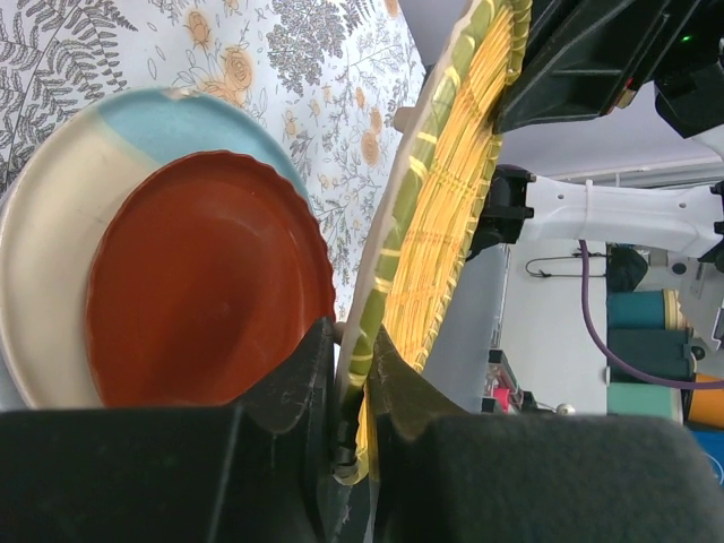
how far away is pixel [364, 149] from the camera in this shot 0.497 m
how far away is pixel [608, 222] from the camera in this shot 0.473 m
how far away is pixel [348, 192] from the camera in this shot 0.465 m
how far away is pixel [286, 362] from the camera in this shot 0.104 m
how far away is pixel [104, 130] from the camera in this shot 0.199 m
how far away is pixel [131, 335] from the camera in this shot 0.205 m
